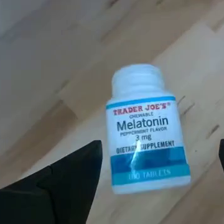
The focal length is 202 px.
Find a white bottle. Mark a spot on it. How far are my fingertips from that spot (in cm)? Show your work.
Where the fingertips would meet: pixel (161, 149), depth ≈ 11.0 cm
White bottle: pixel (145, 132), depth ≈ 12.5 cm
Ahead = object depth − fingertip depth = 12.5 − 11.0 = 1.5 cm
Right of the fingertips ≈ -0.8 cm
Down from the fingertips ≈ -0.8 cm
Total distance = √(ahead² + right² + down²) = √(1.5² + (-0.8)² + (-0.8)²) = 1.9 cm
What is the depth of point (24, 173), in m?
0.159
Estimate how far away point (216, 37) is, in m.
0.191
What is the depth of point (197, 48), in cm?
18.8
